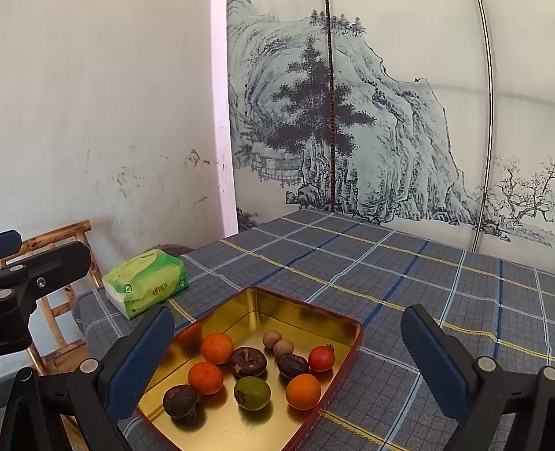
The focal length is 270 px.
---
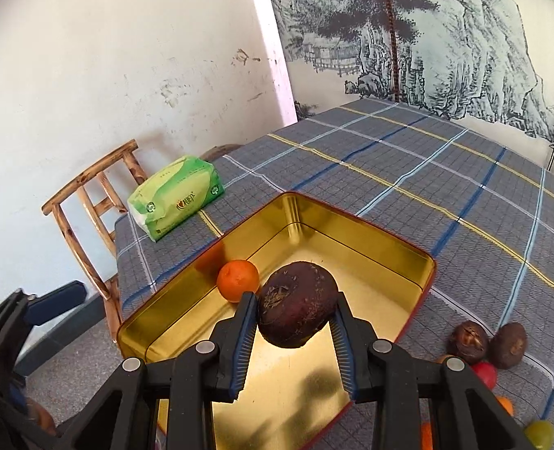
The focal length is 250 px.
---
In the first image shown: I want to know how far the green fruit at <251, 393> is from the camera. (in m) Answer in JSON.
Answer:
{"estimate_m": 0.228}
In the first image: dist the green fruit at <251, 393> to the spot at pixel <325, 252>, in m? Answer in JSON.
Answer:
{"estimate_m": 0.396}
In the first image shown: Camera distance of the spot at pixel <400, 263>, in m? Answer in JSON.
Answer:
{"estimate_m": 0.519}
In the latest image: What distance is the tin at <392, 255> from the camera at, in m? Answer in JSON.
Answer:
{"estimate_m": 0.209}
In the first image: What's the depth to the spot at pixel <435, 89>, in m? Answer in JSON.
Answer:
{"estimate_m": 0.587}
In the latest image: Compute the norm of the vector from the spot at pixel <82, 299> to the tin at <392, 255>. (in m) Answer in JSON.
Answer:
{"estimate_m": 0.262}
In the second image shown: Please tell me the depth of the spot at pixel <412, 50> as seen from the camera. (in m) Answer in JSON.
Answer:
{"estimate_m": 0.484}
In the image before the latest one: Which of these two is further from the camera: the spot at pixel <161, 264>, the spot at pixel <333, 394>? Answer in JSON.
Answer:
{"estimate": "spot at pixel <161, 264>"}
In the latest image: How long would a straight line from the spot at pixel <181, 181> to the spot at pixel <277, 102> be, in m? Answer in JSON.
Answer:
{"estimate_m": 0.875}
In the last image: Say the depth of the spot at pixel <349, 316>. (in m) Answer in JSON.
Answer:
{"estimate_m": 0.095}
